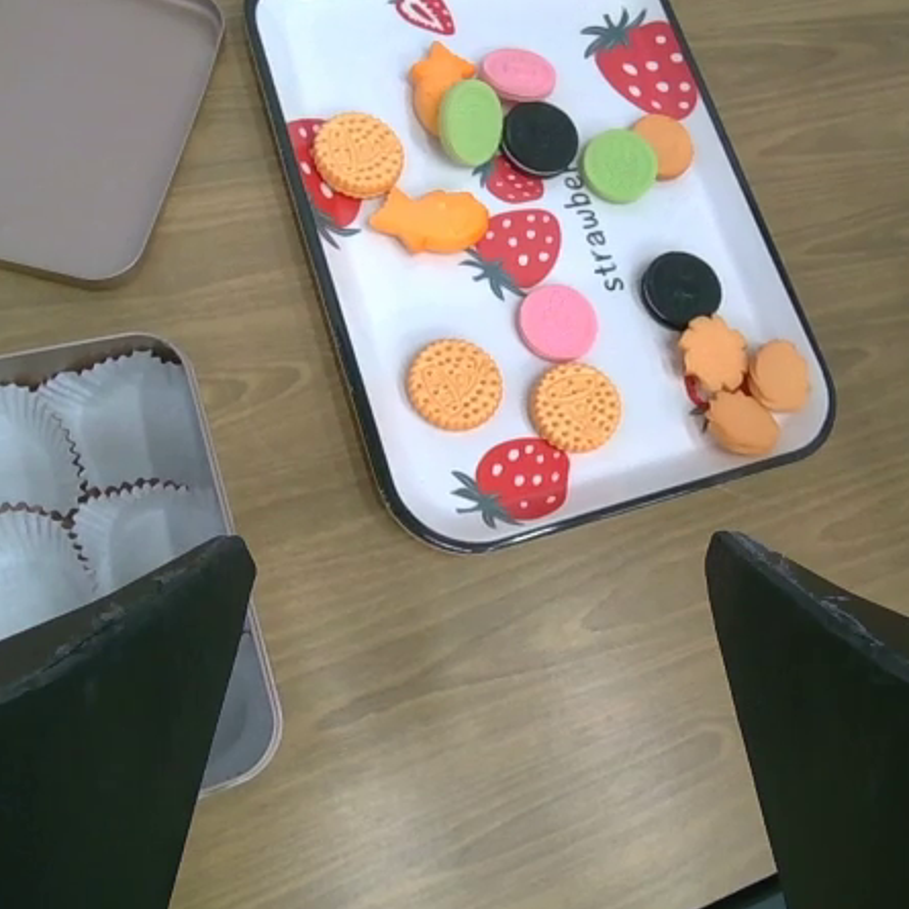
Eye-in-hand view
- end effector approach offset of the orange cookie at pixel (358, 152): 313 millimeters
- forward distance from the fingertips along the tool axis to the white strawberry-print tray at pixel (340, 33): 392 millimeters
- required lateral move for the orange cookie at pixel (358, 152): left
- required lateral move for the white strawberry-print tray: left
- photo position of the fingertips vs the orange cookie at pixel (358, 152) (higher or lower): lower
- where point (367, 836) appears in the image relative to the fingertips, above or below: below
